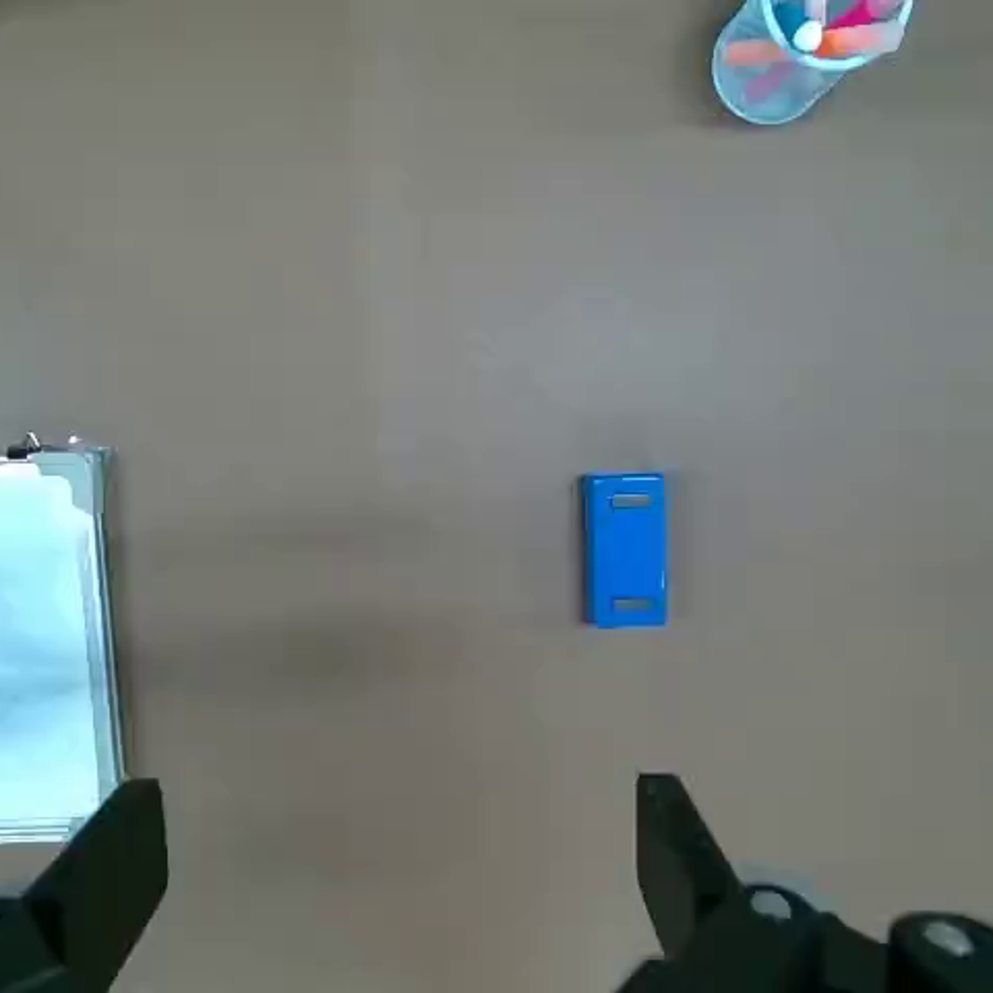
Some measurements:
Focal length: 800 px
camera-to-blue eraser near <625, 505> distance:
21.8 in
the blue eraser near <625, 505> lateral side relative to the gripper:
right
